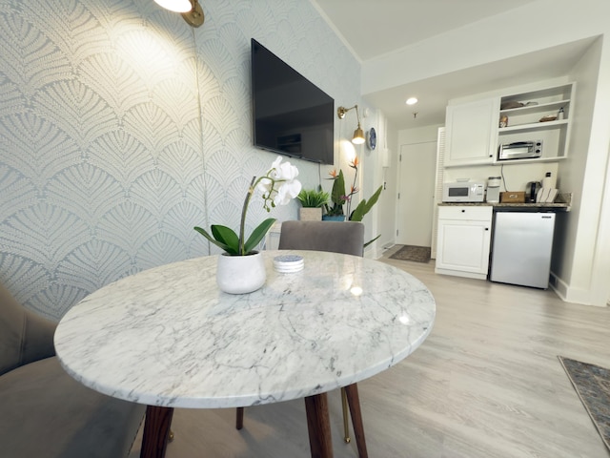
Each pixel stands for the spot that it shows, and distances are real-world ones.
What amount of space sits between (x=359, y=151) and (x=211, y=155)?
90.5 inches

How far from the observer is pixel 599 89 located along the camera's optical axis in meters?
2.04

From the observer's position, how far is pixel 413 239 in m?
5.01

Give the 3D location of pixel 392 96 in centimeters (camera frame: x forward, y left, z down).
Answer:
(326, -120, -182)

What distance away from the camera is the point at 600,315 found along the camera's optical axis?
1.98 meters

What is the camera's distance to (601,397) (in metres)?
1.15

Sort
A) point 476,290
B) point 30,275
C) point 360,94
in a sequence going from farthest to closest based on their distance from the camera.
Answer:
1. point 360,94
2. point 476,290
3. point 30,275

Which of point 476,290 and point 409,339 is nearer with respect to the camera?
point 409,339

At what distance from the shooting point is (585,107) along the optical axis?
222cm

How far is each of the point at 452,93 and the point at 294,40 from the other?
7.72ft

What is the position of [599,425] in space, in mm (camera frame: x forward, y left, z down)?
(1016, -1259, 839)

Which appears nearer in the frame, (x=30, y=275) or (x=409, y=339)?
(x=409, y=339)

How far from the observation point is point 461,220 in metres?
2.94

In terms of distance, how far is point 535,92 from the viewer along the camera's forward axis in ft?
9.14

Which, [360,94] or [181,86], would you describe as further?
[360,94]

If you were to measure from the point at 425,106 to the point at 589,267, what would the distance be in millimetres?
2757

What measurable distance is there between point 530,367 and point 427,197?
3.86m

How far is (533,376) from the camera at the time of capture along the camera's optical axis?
130 centimetres

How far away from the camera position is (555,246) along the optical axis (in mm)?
2703

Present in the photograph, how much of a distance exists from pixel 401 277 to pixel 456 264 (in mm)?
2786

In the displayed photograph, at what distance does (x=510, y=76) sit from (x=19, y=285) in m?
4.34

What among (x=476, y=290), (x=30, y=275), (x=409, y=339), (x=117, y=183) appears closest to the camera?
(x=409, y=339)

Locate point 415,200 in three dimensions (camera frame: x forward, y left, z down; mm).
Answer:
(4910, -2279, -582)
